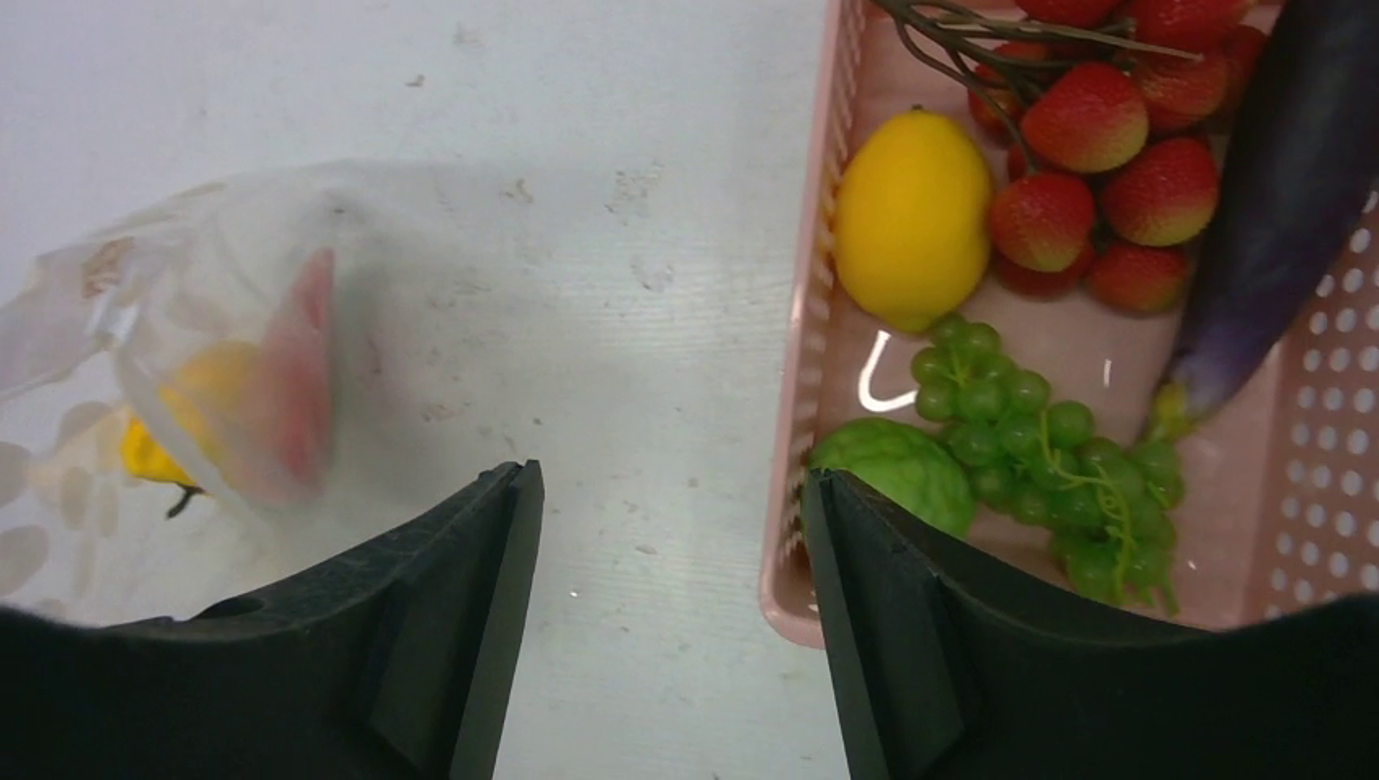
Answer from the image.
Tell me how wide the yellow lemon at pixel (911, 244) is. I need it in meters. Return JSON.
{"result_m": 0.059}
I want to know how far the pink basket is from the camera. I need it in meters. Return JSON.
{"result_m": 0.290}
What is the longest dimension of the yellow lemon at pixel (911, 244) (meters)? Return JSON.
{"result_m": 0.091}
